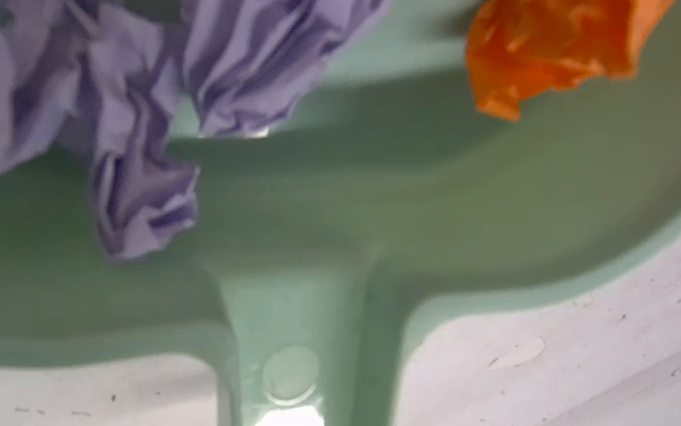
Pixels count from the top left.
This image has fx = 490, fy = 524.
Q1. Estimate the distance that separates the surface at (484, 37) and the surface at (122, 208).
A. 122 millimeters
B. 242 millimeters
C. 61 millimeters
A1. C. 61 millimeters

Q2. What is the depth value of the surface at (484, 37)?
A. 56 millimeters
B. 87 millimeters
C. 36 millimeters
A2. B. 87 millimeters

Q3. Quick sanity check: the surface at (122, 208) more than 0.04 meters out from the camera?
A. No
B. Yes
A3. B. Yes

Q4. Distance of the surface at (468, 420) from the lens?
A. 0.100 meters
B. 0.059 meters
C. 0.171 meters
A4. C. 0.171 meters

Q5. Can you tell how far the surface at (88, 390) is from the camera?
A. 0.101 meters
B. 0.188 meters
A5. A. 0.101 meters

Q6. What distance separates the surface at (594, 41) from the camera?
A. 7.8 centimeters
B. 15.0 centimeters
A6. A. 7.8 centimeters

